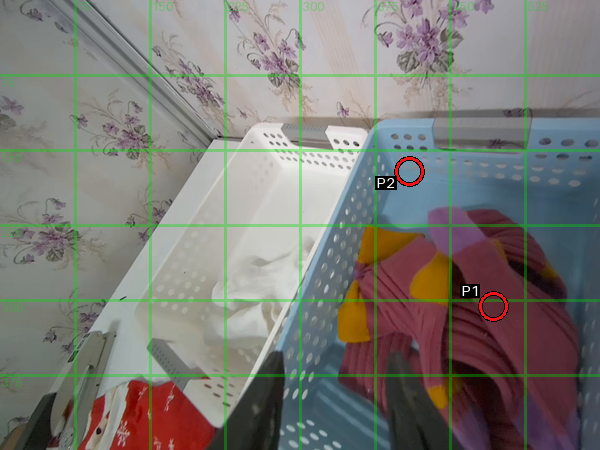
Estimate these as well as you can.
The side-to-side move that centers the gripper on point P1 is 4 inches to the right.
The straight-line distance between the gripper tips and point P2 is 11 inches.
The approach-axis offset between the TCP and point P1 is 3 inches.
